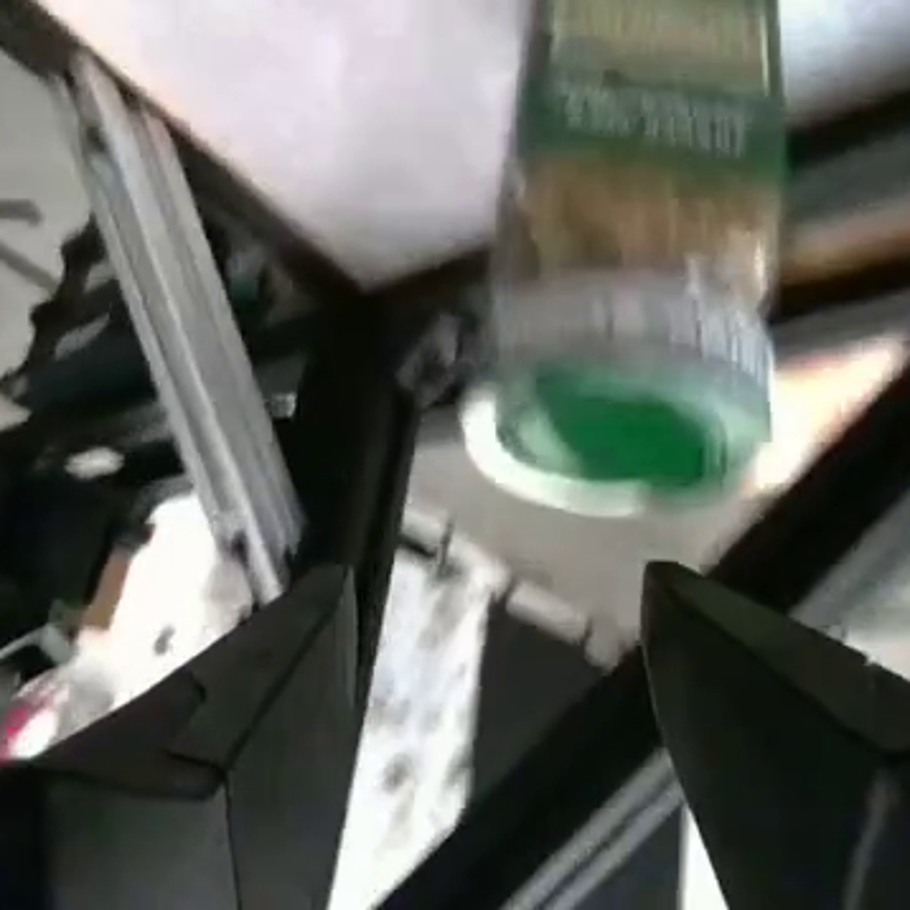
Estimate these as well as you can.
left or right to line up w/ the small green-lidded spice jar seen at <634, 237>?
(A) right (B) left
A

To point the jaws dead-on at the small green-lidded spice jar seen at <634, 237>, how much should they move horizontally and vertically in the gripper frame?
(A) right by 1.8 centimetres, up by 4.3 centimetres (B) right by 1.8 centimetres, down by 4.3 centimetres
A

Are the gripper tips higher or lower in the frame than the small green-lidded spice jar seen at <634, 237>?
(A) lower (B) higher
A

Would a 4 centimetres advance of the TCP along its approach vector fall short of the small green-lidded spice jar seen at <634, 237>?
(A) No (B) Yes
A

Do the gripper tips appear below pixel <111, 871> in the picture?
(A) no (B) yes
A

